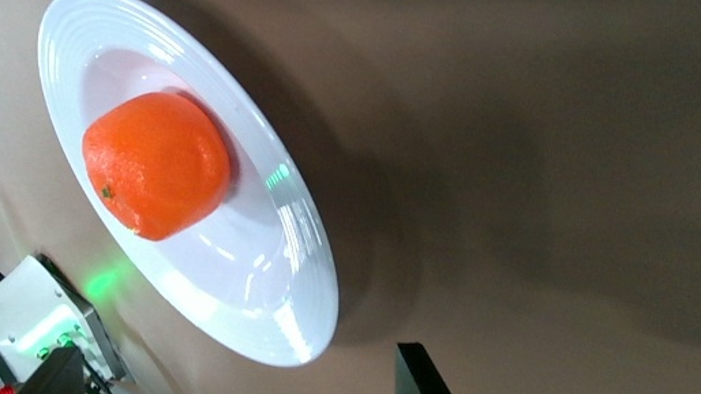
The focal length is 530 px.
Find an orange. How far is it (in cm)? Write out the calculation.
Pixel: (156, 152)
Edge pixels: (127, 101), (189, 226)
Apparent size = √((189 − 127)² + (226 − 101)²) = 140 px
Real size ≈ 6.6 cm
Depth = focal length × real size ÷ apparent size = 530 × 6.6 ÷ 140 = 25.0 cm
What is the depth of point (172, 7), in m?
0.248
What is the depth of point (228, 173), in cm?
26.0
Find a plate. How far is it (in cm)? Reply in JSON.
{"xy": [247, 273], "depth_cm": 29.1}
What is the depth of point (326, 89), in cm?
20.6
